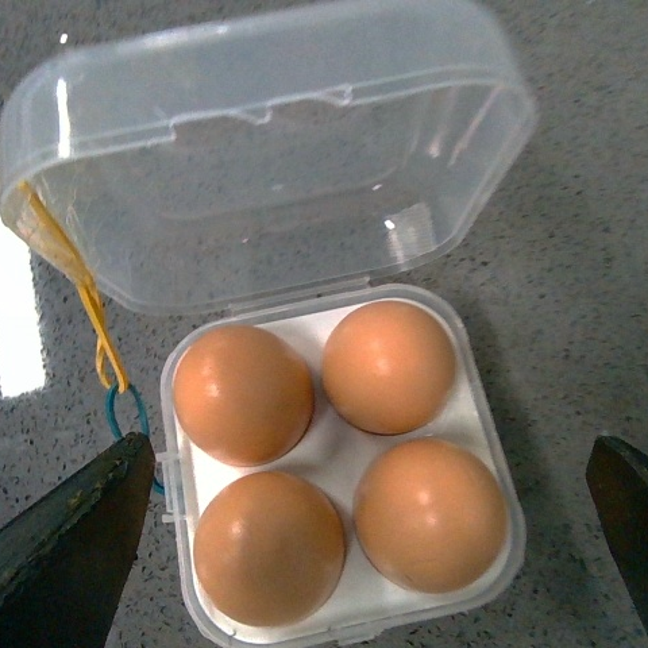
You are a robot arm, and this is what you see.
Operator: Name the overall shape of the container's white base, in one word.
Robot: Square
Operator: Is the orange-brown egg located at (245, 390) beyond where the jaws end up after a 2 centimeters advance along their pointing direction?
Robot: Yes.
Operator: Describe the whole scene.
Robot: An open plastic case sits on a speckled grey surface, with four brown eggs resting in its white base. Its clear lid is tilted back, and a yellow band and a teal loop hang at its left side. Dark gripper fingers show at the lower left and right edges of the photo.
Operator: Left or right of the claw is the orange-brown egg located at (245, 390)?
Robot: Left.
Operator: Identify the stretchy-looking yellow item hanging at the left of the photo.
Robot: It looks like a yellow rubber band or elastic cord.
